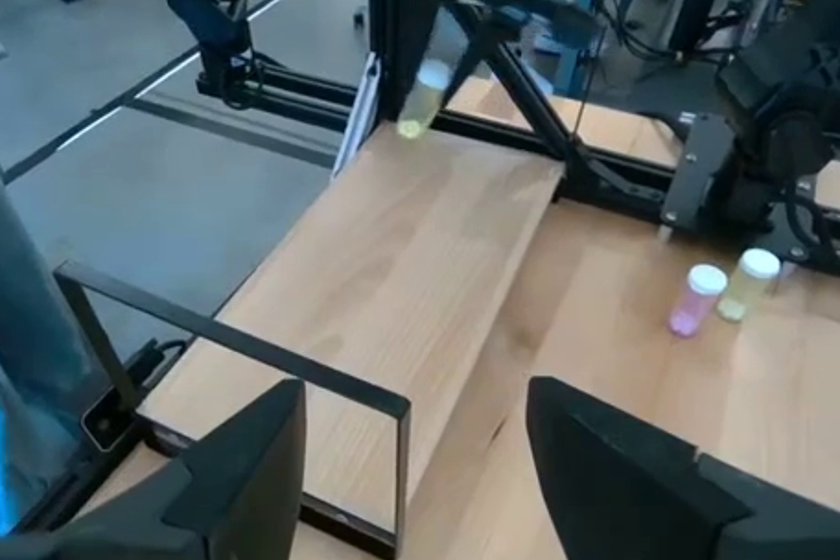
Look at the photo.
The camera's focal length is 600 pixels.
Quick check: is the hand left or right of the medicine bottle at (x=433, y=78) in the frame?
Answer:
left
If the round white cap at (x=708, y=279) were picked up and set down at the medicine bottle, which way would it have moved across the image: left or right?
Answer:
left
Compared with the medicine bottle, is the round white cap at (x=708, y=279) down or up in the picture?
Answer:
down
